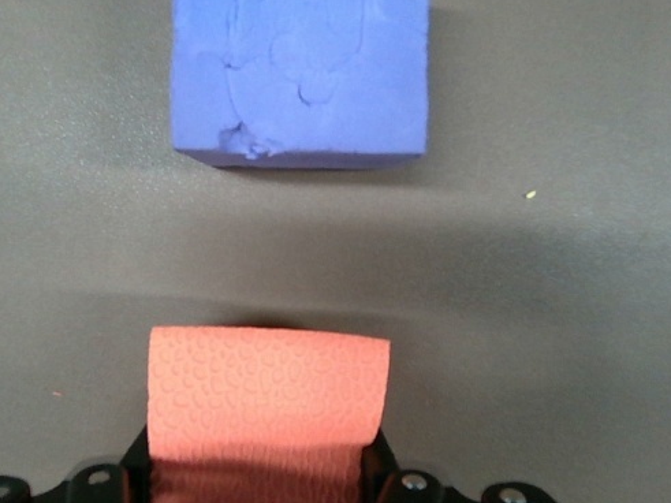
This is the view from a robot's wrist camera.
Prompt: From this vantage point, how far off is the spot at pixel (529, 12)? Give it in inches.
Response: 7.3

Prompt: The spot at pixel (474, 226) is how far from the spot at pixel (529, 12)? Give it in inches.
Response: 2.9

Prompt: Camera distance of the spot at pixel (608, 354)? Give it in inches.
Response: 7.8

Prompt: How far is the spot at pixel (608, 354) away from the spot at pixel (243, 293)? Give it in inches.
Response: 5.3

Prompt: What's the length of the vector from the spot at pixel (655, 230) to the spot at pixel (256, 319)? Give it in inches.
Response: 5.7

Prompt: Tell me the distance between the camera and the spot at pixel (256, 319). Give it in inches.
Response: 7.4

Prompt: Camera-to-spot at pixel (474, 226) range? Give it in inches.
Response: 7.5

